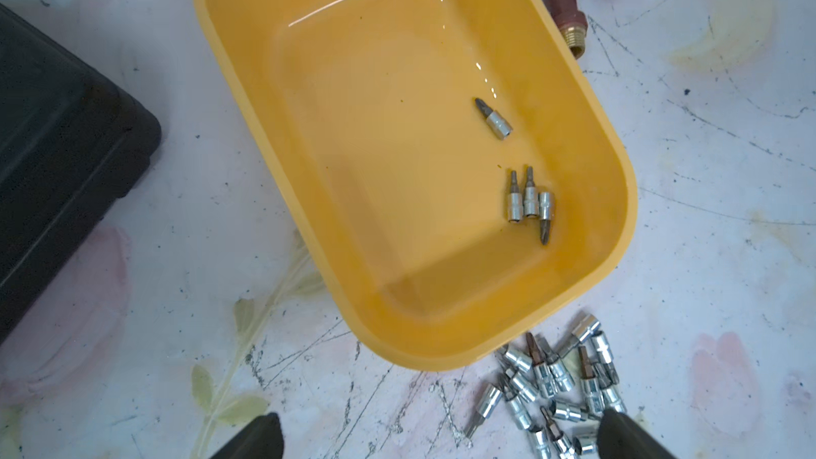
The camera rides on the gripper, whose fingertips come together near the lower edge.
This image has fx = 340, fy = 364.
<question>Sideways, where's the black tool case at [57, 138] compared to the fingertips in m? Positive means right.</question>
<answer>-0.180</answer>
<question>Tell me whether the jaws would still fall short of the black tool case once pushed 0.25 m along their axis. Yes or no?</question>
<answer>No</answer>
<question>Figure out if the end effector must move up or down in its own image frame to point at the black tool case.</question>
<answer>up</answer>
